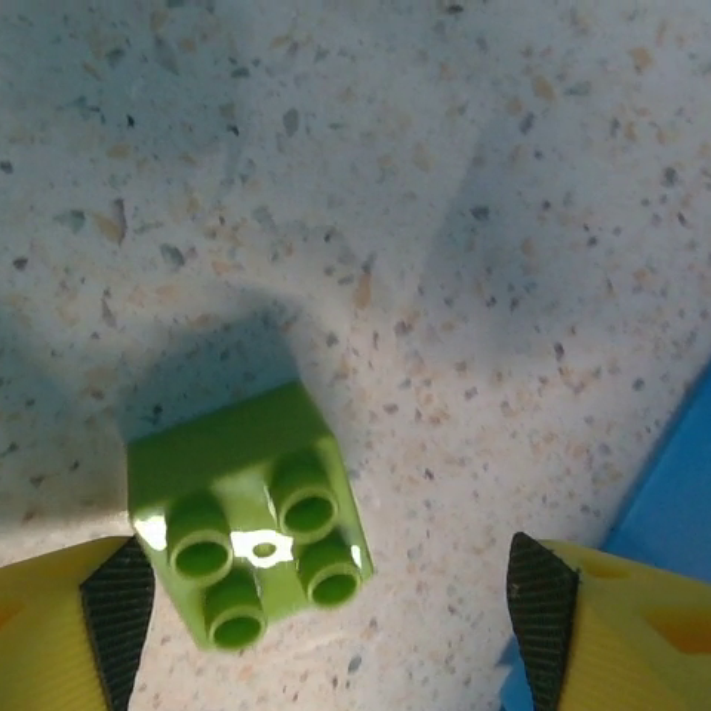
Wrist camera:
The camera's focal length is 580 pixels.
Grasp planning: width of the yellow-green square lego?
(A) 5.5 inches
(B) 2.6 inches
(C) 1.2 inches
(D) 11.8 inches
(C)
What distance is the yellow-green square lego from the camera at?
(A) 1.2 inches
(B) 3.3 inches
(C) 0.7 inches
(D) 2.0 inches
(B)
